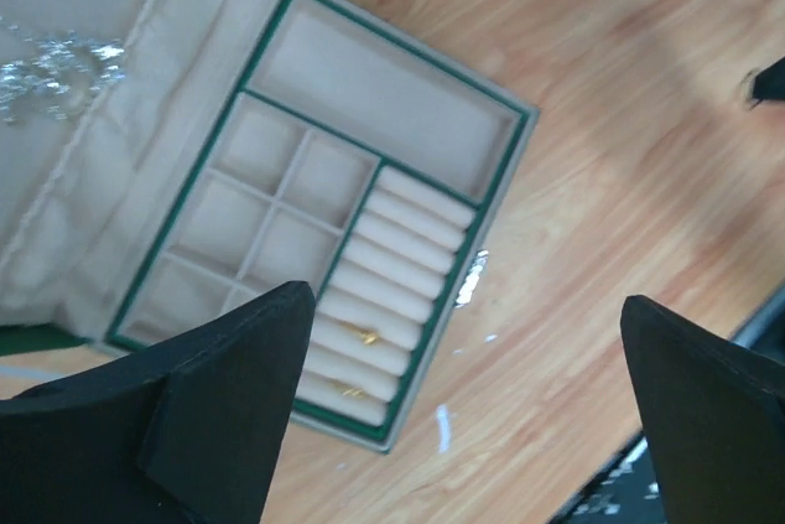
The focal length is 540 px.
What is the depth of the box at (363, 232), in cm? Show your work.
Real size ≈ 16.5 cm
Edges: (192, 154), (464, 279)
Size in the image = √((464 - 192)² + (279 - 154)²) = 299 px
Depth = focal length × real size / size in the image = 540 × 16.5 / 299 = 29.8 cm
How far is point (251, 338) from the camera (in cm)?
10.8
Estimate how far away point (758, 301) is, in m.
0.451
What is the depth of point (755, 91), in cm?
28.9
